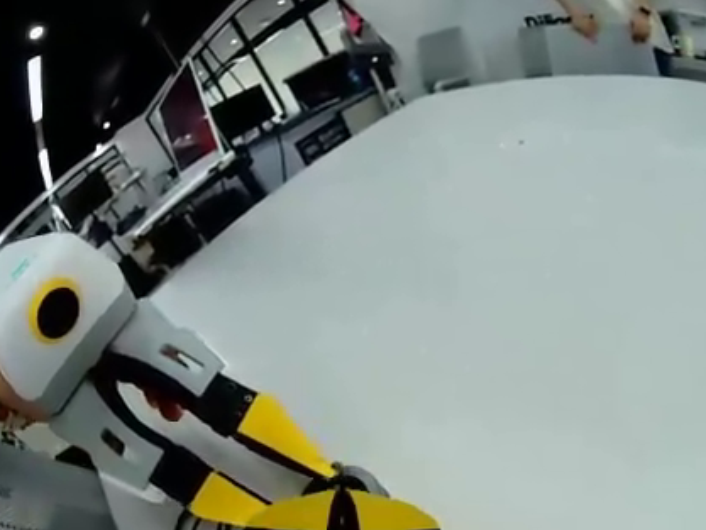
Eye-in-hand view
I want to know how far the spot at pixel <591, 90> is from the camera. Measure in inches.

22.1 inches.

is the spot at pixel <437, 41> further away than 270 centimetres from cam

No.

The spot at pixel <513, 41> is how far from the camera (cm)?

181.7 centimetres.

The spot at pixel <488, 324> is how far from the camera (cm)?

20.4 centimetres.

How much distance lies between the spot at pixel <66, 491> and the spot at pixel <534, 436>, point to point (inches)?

14.2 inches.

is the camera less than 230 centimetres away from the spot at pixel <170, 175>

No.

